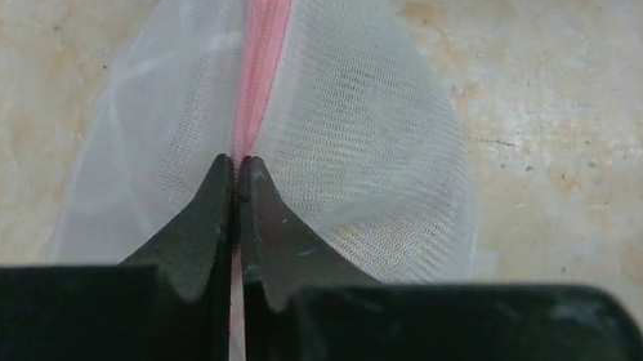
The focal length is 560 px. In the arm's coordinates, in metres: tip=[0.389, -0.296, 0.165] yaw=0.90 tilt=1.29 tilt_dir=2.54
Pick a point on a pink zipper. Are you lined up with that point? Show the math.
Pink zipper: pixel (259, 36)
Spot straight below the gripper: (311, 249)
Gap right in the picture ≈ 0.010 m (measured parallel to the ground, though from here the point appears left of the landing spot)
Gap up in the picture ≈ 0.028 m
Picture right, in the arm's axes = (cos(yaw), sin(yaw)) = (cos(0.90), sin(0.90)) = (0.622, 0.783)
Picture up, in the arm's axes = (-sin(yaw), cos(yaw)) = (-0.783, 0.622)
Move = gap right * picture right + gap up * picture up = 0.010 * (0.622, 0.783) + 0.028 * (-0.783, 0.622) = (-0.016, 0.025) m
Goal = tip + move = (0.389, -0.296) + (-0.016, 0.025) = (0.373, -0.271) m
Distance to move = sqrt((-0.016)^2 + 0.025^2) = 0.030 m
Lined up (within 0.02 m)? 0.030 >= 0.02, so no
